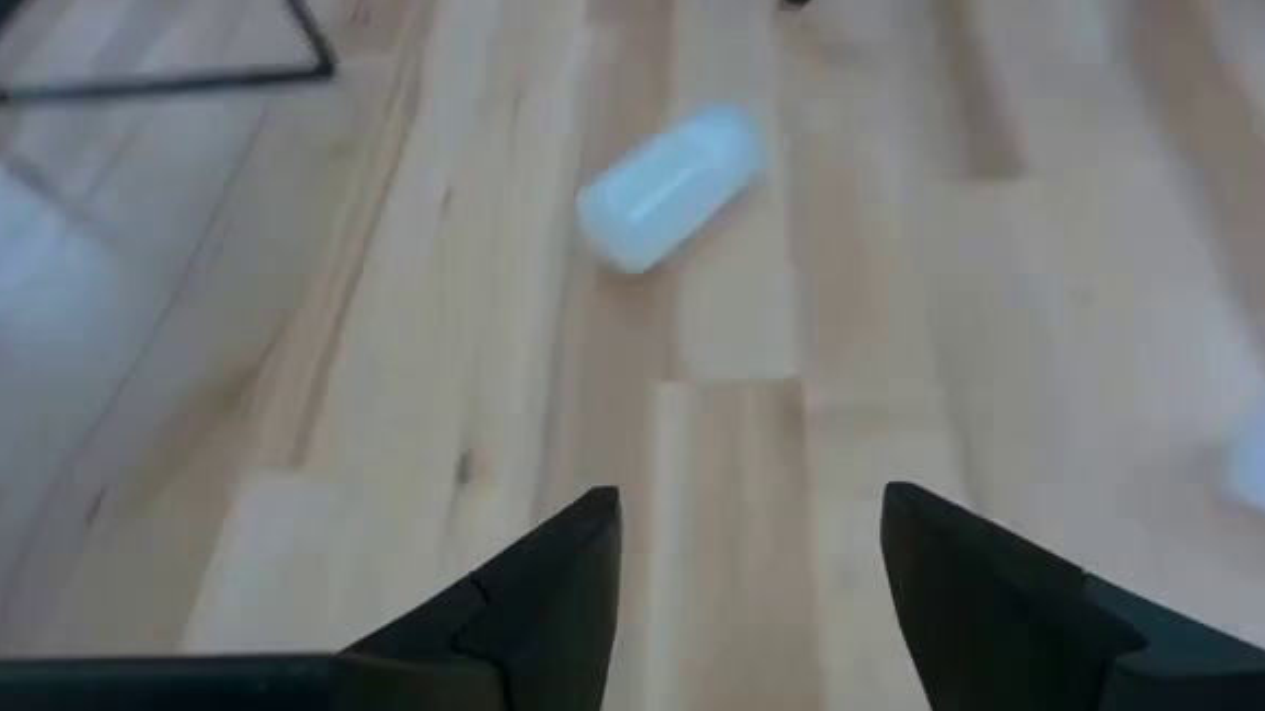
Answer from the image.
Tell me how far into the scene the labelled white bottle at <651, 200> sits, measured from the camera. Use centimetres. 22.8 cm
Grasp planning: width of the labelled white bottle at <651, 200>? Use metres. 0.034 m
